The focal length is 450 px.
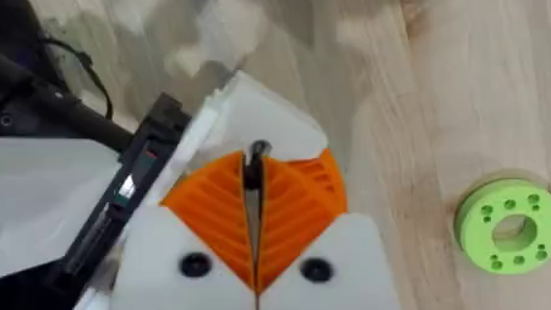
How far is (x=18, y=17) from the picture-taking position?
35.4 centimetres

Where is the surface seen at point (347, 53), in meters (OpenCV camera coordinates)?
(0.058, -0.084, 0.372)

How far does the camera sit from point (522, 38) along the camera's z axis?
36.9 centimetres

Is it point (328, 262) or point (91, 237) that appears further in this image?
point (91, 237)

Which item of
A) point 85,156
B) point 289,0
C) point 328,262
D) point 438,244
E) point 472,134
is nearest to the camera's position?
point 328,262

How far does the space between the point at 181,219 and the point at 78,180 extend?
0.194ft

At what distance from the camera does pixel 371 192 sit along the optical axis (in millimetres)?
415

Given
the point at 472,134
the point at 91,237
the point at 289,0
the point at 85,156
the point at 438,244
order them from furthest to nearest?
the point at 438,244 → the point at 472,134 → the point at 289,0 → the point at 91,237 → the point at 85,156

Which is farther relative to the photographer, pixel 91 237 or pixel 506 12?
pixel 506 12

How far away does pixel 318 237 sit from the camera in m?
0.136

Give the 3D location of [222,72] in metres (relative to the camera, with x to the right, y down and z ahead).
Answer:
(-0.046, -0.070, 0.377)

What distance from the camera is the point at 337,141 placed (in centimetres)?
39.8

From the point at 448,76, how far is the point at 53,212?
322 mm

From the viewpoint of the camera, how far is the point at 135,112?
0.389 metres

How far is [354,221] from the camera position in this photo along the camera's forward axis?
0.481 ft

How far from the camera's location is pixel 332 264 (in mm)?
128

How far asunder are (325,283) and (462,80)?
0.309m

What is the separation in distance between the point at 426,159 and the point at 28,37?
1.164 ft

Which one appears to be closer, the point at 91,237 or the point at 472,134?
the point at 91,237

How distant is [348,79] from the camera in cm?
37.9

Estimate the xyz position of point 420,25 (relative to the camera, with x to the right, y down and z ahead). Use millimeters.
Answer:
(115, -104, 365)

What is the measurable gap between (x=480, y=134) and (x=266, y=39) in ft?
0.658
